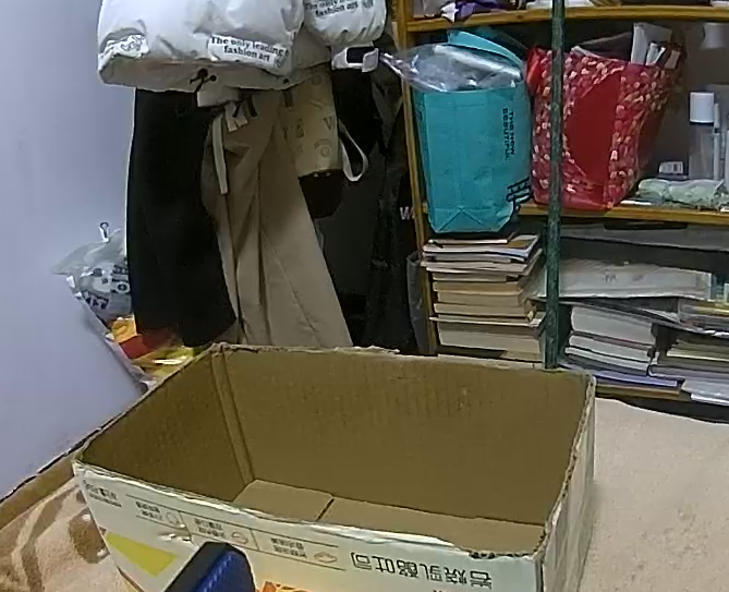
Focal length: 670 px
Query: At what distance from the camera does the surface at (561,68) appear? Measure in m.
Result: ~0.948 m.
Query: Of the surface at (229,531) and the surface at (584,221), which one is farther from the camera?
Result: The surface at (584,221).
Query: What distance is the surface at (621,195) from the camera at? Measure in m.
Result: ~1.019 m.
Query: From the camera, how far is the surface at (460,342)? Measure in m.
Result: ~1.233 m.
